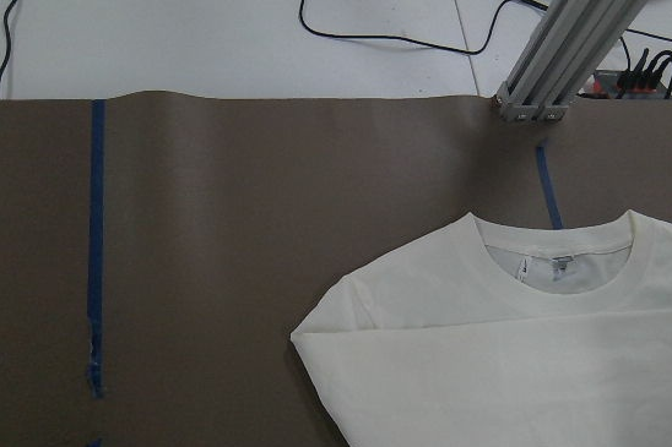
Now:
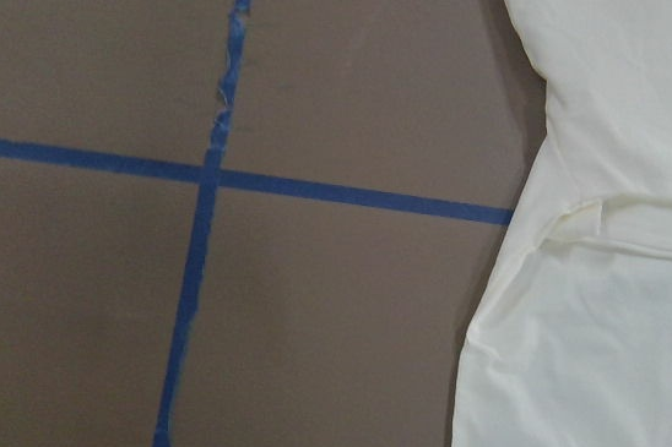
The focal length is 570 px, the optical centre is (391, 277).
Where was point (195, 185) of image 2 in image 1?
out of view
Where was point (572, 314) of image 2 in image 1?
out of view
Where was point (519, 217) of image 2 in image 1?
out of view
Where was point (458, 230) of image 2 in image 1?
out of view
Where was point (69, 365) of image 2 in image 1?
out of view
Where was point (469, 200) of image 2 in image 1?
out of view
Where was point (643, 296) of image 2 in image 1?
out of view
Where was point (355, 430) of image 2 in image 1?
out of view
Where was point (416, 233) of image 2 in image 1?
out of view
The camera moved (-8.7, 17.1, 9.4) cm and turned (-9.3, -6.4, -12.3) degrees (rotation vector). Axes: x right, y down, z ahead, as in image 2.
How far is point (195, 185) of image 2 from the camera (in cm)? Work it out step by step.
In image 1: out of view, so can't triangulate
Depth by eye ≈ 30.5 cm
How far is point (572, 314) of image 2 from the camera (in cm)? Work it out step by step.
In image 1: out of view, so can't triangulate
Depth by eye ≈ 32.4 cm
